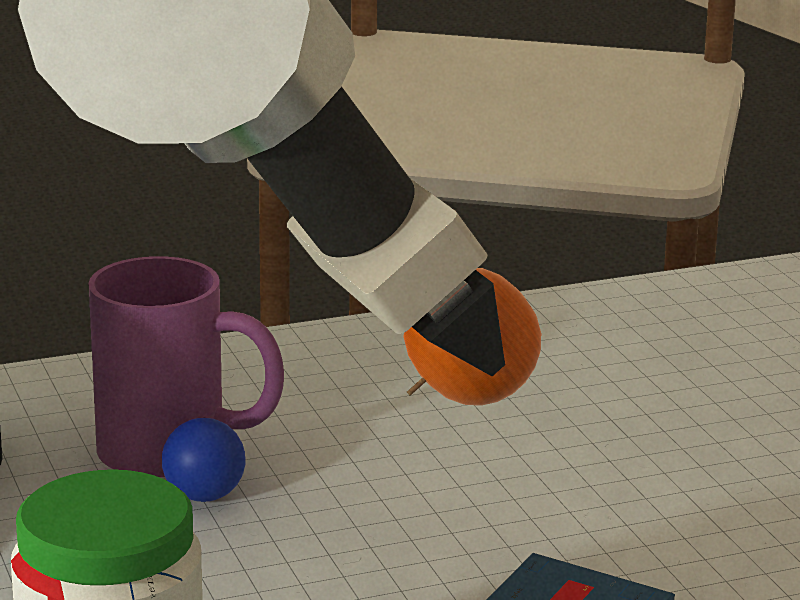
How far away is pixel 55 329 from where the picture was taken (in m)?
2.75

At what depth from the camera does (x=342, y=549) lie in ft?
3.56

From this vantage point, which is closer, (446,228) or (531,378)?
(446,228)

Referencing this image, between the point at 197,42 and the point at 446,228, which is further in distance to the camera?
the point at 446,228

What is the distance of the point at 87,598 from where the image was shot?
0.83 metres

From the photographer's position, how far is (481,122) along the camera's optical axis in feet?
6.91

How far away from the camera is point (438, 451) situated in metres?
1.18

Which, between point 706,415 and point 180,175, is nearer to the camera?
point 706,415

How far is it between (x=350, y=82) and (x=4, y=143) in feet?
4.22

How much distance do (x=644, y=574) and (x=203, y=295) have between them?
0.27 m

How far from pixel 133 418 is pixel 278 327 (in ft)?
0.66

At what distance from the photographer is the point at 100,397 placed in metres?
1.15

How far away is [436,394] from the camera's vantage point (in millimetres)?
1244

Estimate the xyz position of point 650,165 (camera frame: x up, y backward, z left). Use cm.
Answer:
(12.3, -200.6, -22.9)

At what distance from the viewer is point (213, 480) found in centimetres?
110.5

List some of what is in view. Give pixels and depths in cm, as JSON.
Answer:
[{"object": "jar", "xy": [106, 540], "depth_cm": 83.0}]

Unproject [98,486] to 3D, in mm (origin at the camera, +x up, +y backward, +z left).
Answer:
(-74, -869, 119)

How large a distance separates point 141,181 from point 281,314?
1.20 m
